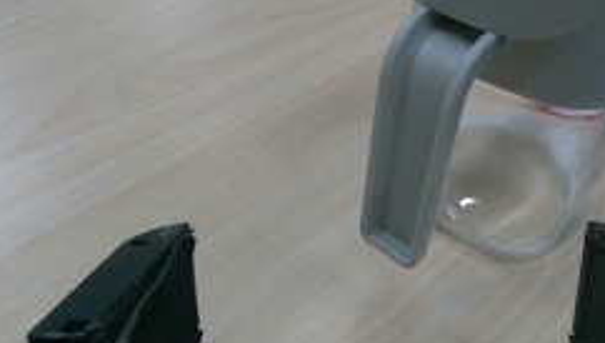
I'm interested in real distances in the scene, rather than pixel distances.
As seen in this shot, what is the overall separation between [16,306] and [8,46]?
172mm

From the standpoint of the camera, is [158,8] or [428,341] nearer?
[428,341]

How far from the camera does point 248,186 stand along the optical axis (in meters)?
0.220

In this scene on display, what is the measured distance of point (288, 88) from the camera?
10.64 inches

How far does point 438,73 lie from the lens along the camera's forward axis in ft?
0.417

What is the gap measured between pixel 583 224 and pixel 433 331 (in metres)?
0.081

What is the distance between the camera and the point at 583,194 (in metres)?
0.187

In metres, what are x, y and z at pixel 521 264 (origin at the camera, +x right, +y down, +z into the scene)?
(0.079, 0.033, 0.188)

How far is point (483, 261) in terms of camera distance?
0.189 m

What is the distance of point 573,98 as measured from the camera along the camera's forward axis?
13.8cm

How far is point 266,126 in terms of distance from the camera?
0.248 metres

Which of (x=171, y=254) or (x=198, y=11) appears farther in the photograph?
(x=198, y=11)

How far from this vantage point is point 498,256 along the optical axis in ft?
0.625

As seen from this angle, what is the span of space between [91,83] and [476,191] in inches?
7.38

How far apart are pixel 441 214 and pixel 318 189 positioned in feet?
0.162

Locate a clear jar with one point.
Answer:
[528, 184]

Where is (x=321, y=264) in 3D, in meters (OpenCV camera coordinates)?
(0.007, 0.033, 0.190)

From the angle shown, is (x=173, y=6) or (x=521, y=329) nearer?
(x=521, y=329)
